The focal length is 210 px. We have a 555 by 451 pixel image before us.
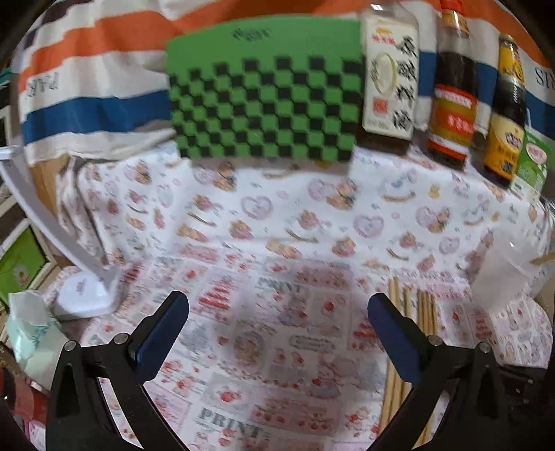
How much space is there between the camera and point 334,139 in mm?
165

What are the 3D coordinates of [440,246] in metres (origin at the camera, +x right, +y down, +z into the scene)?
(0.224, 0.020, 0.228)

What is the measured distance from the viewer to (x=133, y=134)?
243 mm

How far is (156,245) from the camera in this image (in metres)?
0.310

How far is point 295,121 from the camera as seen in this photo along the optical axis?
16.2cm

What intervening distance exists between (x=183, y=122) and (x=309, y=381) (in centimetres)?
27.0

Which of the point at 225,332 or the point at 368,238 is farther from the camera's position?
the point at 368,238

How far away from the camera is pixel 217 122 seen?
0.172 m

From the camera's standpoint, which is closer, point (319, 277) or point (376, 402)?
point (376, 402)

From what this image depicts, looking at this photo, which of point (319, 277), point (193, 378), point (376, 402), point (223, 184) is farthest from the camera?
point (319, 277)

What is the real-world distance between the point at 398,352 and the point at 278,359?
0.134 m

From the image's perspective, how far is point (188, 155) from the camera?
199mm

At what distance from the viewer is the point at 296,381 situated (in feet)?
0.505

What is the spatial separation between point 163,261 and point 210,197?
13.3cm

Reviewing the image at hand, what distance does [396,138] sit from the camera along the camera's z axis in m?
0.195

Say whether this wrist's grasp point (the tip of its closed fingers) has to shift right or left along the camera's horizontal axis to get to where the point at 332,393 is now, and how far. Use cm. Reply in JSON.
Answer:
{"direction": "right", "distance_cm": 4.9}

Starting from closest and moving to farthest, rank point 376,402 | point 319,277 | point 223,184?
point 376,402 → point 223,184 → point 319,277

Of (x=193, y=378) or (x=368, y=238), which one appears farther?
(x=368, y=238)

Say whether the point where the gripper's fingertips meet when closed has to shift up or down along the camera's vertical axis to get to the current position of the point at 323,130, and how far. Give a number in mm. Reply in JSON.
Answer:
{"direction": "up", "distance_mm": 120}

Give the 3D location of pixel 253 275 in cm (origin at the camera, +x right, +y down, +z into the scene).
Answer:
(-2.9, 5.5, 26.2)

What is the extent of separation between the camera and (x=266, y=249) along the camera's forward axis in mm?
286

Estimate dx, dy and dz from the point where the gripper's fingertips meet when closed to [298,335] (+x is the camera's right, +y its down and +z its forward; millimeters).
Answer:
(22, 69, 65)

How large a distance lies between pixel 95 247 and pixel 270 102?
0.452 metres

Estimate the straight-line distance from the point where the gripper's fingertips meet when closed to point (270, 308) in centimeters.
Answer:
10.5

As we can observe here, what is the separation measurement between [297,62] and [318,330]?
0.246 meters

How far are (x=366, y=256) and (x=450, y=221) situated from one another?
12.6 centimetres

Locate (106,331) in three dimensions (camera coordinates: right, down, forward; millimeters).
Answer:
(-209, 123, 177)
